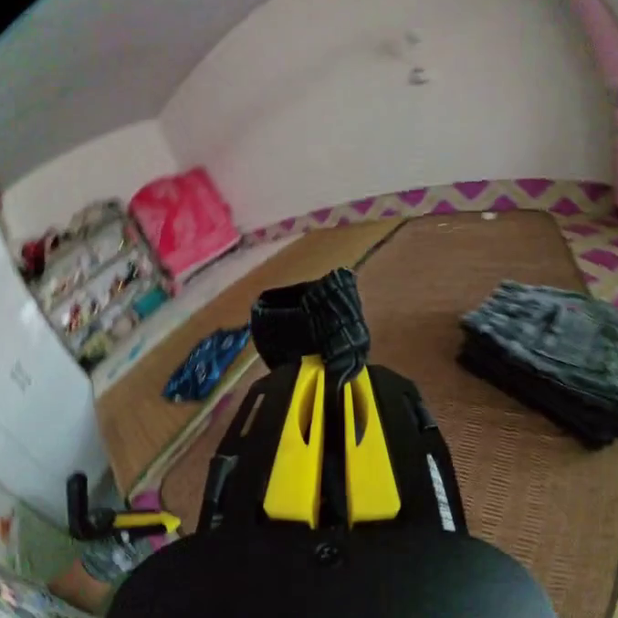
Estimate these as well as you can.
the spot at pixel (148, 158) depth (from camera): 9.9 ft
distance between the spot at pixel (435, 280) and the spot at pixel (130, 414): 5.2 ft
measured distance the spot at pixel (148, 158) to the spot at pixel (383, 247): 11.7 ft
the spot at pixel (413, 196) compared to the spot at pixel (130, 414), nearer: the spot at pixel (130, 414)
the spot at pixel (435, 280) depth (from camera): 3.3 ft
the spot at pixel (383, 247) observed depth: 5.1 ft
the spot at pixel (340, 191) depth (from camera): 7.7 ft
